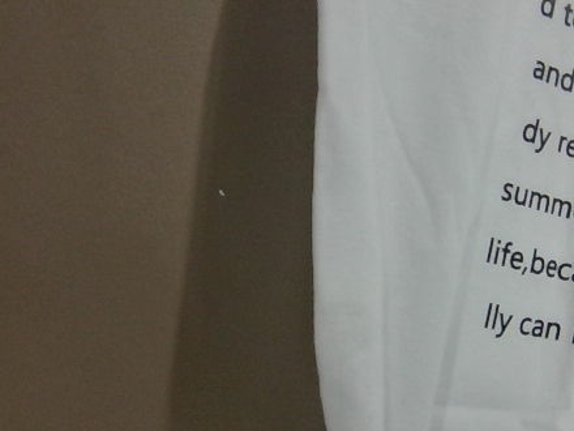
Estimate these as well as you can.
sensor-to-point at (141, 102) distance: 0.163 m
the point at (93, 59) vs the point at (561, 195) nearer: the point at (93, 59)
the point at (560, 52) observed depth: 0.209 m
